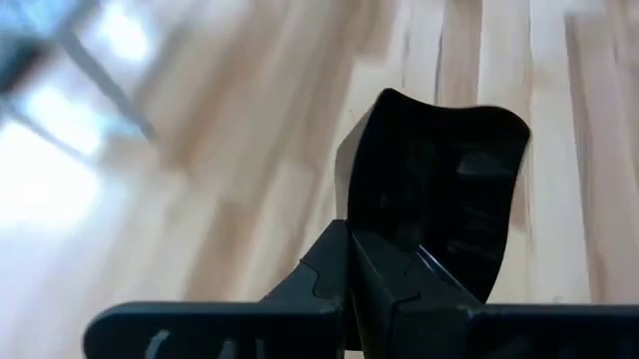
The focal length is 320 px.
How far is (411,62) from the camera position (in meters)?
0.357

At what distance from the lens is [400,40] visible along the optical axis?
1.225ft

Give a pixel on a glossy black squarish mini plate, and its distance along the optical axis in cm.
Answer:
[439, 170], 13.6 cm

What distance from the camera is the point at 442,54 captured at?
0.359m

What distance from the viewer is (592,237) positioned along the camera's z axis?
0.259 metres

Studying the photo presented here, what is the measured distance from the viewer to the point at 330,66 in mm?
365

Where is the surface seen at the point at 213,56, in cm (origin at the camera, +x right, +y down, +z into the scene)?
(-13.0, -15.1, 38.6)

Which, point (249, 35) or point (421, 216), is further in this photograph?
point (249, 35)

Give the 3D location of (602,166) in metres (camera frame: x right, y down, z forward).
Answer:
(0.251, -0.014, 0.286)

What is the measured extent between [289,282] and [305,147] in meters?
0.260

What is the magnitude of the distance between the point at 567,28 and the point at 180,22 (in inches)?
18.46

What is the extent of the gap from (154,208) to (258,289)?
0.420 feet

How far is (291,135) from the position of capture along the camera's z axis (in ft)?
1.072

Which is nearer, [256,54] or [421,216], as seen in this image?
[421,216]

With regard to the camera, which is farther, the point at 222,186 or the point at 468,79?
the point at 468,79

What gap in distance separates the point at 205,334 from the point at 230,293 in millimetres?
246

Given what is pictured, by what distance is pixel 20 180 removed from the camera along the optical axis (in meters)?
0.327

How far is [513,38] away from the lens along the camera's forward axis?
0.362 m
